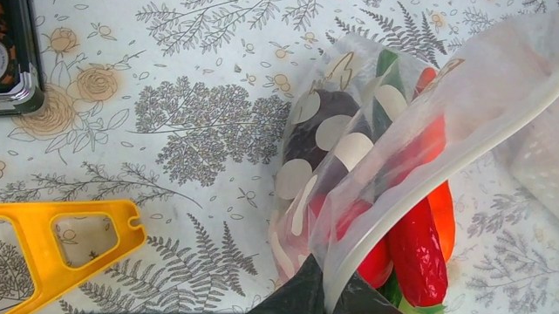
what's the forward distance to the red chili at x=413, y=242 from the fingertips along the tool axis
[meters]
About 0.029 meters.
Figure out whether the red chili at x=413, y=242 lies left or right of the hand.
Right.
